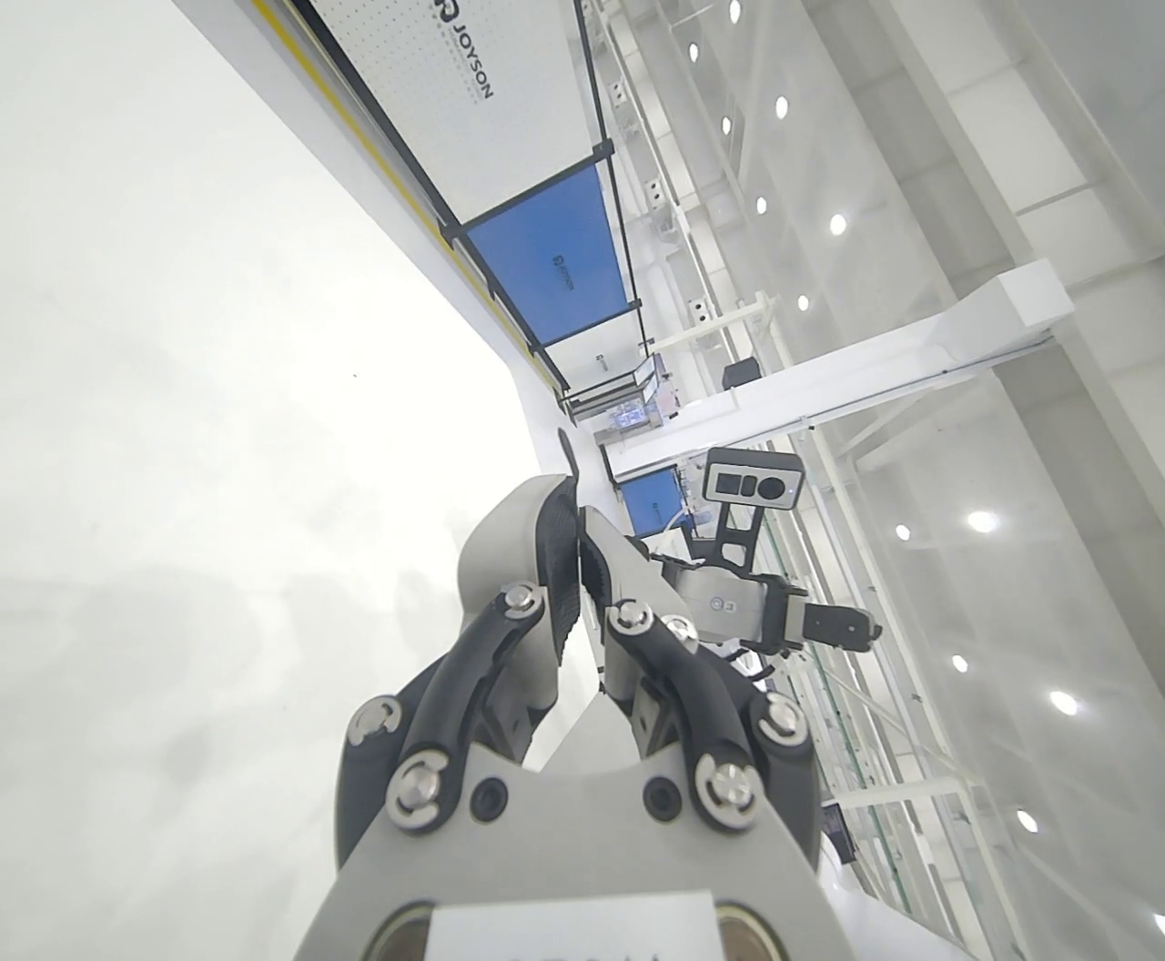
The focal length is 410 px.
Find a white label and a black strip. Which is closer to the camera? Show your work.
White label: pixel (644, 925), depth ≈ 5.0 cm
Black strip: pixel (604, 148), depth ≈ 195.4 cm
Compare the depths: 5.0 < 195.4
Closer: white label
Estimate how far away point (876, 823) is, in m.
4.648
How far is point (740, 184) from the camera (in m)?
4.707
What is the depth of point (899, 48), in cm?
287.5
